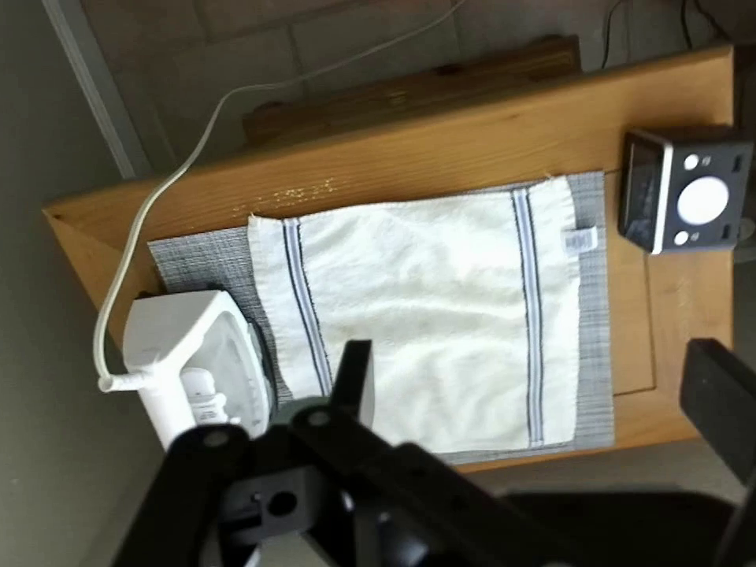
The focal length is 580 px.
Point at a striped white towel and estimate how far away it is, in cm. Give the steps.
Location: (434, 315)
Endpoints: (277, 350), (605, 309)
Span in the image = √((605 − 277)² + (350 − 309)²) = 331 px
Real span ≈ 34.8 cm
Depth = focal length × real span / span in the image = 580 × 34.8 / 331 = 61.0 cm
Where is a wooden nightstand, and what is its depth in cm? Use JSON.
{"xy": [428, 161], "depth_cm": 53.3}
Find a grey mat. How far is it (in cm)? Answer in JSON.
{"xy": [594, 331], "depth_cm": 60.9}
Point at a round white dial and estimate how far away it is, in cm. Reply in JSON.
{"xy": [702, 200], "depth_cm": 47.5}
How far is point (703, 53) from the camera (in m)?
0.50
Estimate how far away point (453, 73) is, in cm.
106.0
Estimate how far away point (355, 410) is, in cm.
12.4
